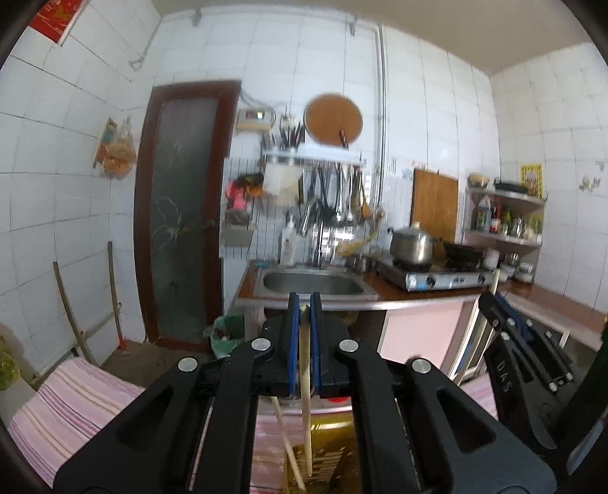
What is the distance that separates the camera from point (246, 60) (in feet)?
3.881

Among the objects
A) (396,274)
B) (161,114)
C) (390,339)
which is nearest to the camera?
(390,339)

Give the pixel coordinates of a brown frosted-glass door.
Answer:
(178, 213)

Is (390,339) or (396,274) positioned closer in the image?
(390,339)

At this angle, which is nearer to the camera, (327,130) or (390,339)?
(390,339)

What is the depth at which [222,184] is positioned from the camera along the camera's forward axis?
1311 mm

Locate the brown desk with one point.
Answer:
(539, 295)

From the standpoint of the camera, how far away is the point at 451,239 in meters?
1.524

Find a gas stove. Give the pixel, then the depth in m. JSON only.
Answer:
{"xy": [440, 277], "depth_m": 1.015}

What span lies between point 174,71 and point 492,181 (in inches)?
102.26

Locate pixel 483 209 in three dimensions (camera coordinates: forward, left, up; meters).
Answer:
(1.394, -1.363, 0.242)

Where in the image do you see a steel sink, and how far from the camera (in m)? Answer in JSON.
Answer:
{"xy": [311, 283], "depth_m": 1.081}

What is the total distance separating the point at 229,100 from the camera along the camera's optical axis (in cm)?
122.4

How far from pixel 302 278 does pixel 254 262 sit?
33.9cm

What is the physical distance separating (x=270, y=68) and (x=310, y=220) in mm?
1049

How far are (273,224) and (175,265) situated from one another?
2.333 feet

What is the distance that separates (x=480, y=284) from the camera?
1052mm

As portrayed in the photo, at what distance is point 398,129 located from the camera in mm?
1380

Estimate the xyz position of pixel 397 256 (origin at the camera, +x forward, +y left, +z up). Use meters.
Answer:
(1.140, -0.479, -0.074)

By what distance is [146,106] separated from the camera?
1.140 metres

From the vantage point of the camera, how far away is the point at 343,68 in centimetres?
127.0
